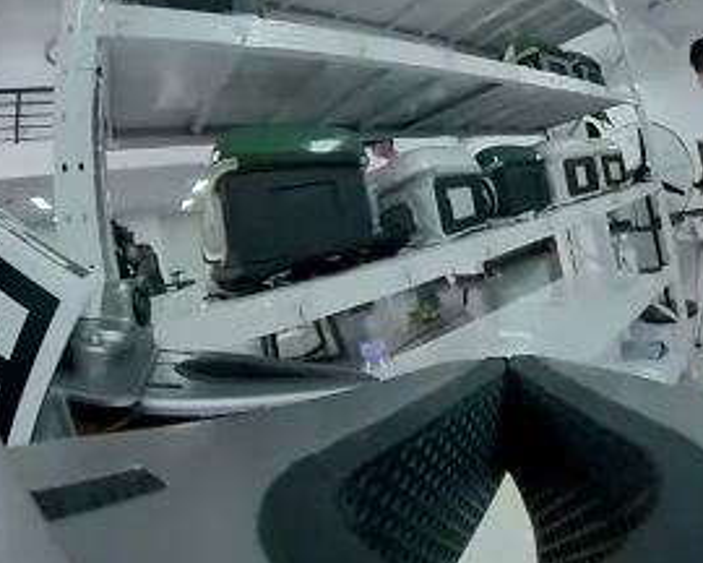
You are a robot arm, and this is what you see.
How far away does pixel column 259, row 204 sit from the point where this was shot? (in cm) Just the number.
65.2
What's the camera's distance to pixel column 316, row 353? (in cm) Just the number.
291.2
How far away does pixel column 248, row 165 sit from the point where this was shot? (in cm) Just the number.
64.2
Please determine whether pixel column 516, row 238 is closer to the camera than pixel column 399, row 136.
Yes.
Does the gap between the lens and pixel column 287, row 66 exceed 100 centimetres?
No.
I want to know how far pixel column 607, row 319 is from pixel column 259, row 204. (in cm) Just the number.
113.9
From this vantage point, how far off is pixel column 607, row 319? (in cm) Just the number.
116.1
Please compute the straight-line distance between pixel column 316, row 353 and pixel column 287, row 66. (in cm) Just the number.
235.9
